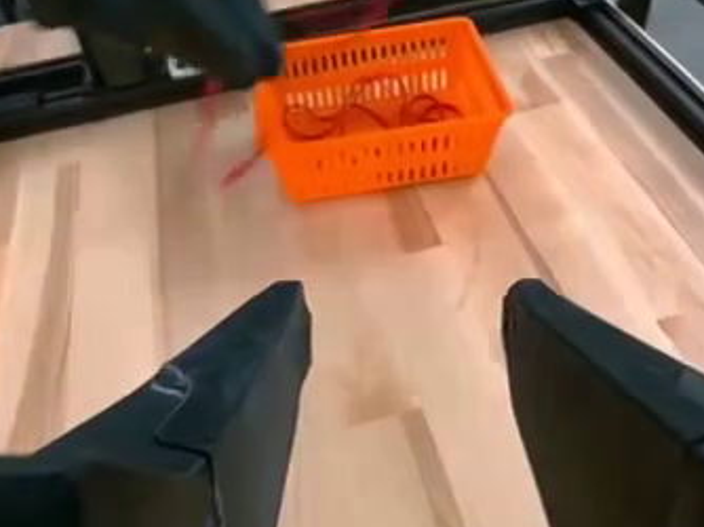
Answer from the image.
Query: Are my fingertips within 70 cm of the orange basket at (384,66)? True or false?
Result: True
